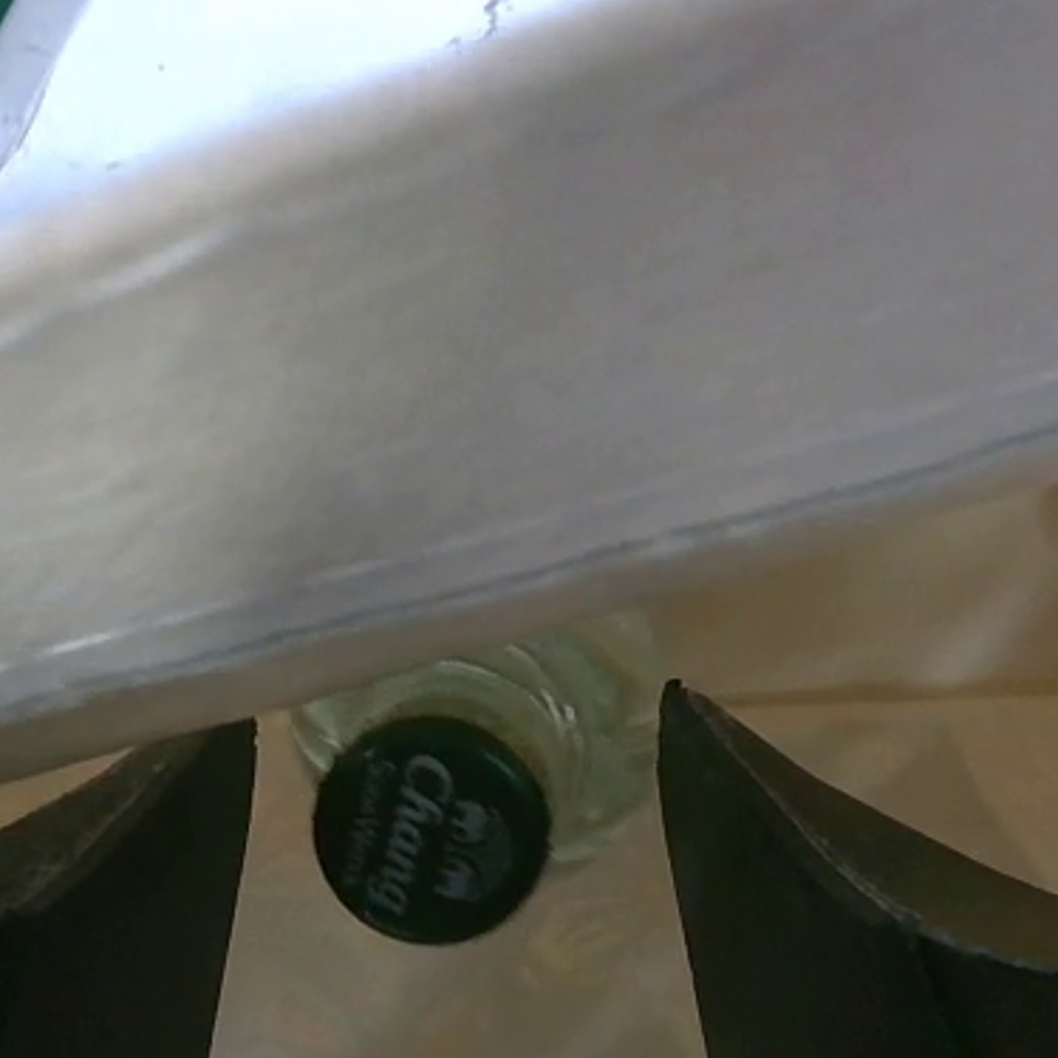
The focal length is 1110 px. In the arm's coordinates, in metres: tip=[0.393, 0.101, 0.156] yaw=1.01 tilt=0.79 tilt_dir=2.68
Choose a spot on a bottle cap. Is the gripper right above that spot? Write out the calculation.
Bottle cap: pixel (431, 813)
Going straight down, the gripper lands at: (453, 716)
Gap right in the image ≈ 0.000 m
Gap up in the image ≈ -0.004 m
Image right, in the arm's axes = (cos(yaw), sin(yaw)) = (cos(1.01), sin(1.01)) = (0.532, 0.847)
Image up, in the arm's axes = (-sin(yaw), cos(yaw)) = (-0.847, 0.532)
Move = gap right × image right + gap up × image up = 0.000 × (0.532, 0.847) + (-0.004) × (-0.847, 0.532) = (0.003, -0.002) m
New position = tip + move = (0.393, 0.101) + (0.003, -0.002) = (0.396, 0.099) m
Length of the move = √(0.003² + (-0.002)²) = 0.004 m
Lined up (within 0.02 m)? 0.004 < 0.02, so yes
